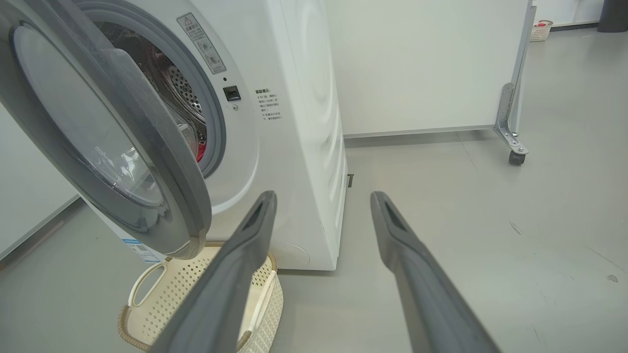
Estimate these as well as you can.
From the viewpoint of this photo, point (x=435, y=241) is 52.3 cm away.
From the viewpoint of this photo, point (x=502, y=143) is 70.4 cm away.
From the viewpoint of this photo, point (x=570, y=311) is 33.2 cm away.
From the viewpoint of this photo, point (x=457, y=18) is 60.8 cm away.
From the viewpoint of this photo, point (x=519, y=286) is 39.0 cm away.
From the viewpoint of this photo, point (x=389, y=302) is 45.9 cm away.
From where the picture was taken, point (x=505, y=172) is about 60.3 cm away.
